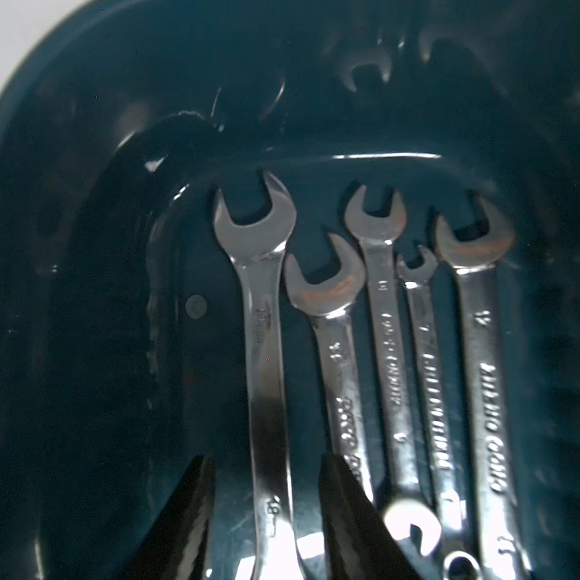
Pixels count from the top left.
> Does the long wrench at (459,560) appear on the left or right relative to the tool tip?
Right
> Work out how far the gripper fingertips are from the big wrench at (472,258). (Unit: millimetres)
97 mm
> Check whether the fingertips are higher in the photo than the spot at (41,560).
Yes
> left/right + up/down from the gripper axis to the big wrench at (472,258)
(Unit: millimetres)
74 mm to the right / 43 mm up
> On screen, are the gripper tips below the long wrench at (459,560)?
No
